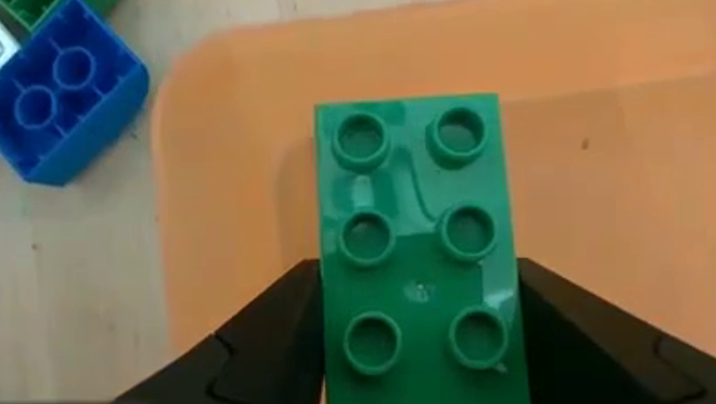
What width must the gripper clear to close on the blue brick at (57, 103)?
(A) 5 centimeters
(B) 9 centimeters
A
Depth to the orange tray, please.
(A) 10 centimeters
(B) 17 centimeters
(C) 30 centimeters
B
